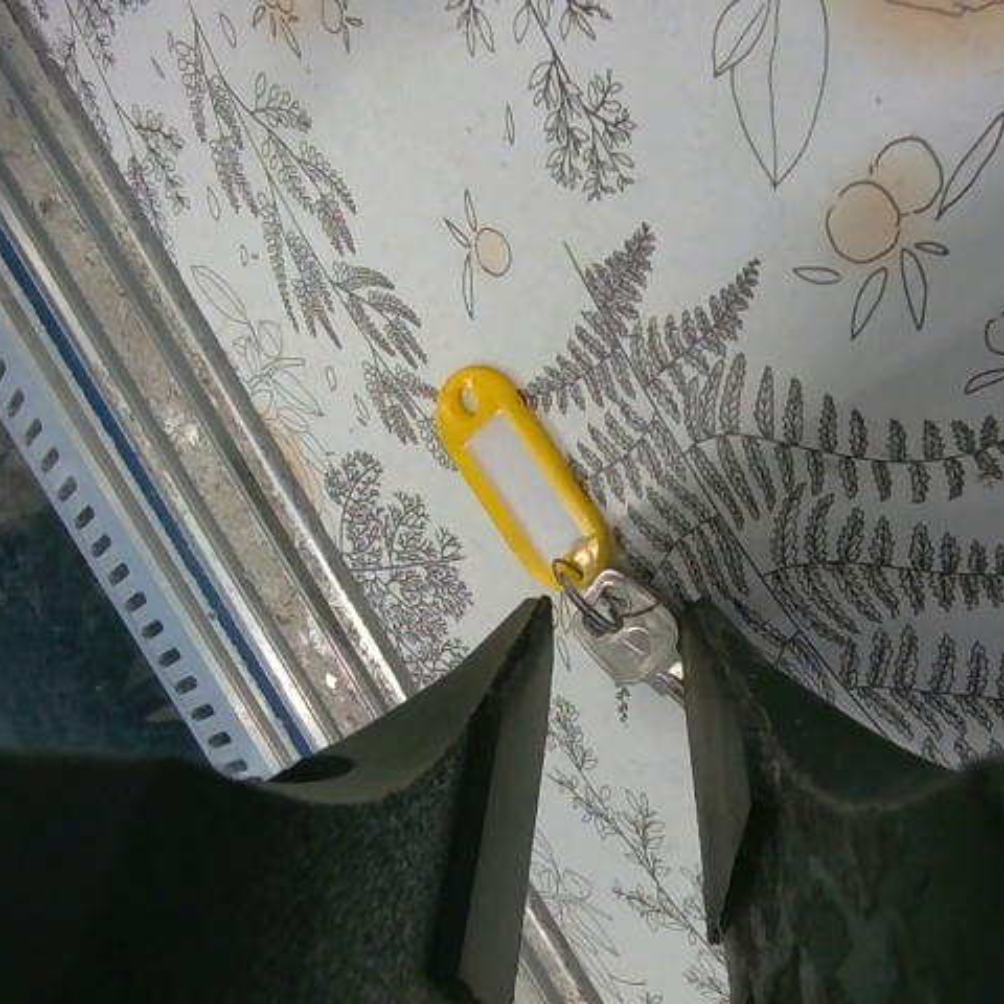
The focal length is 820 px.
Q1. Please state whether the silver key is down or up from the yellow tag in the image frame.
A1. down

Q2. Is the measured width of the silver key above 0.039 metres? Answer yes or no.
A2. No.

